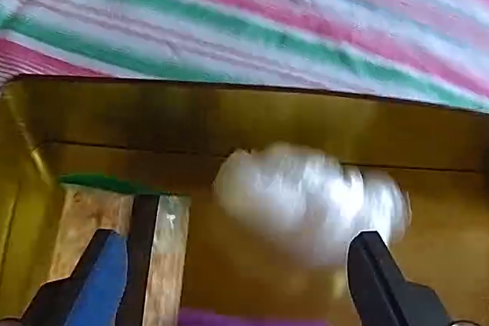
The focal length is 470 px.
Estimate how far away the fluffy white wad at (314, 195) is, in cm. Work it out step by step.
Physical span ≈ 4.2 cm
Opposite edges: (291, 257), (329, 155)
Span in pixels = √((329 − 291)² + (257 − 155)²) = 109 px
Depth = focal length × physical span ÷ span in pixels = 470 × 4.2 ÷ 109 = 18.1 cm
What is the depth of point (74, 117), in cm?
18.7
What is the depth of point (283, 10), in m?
0.270
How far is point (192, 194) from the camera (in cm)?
20.2
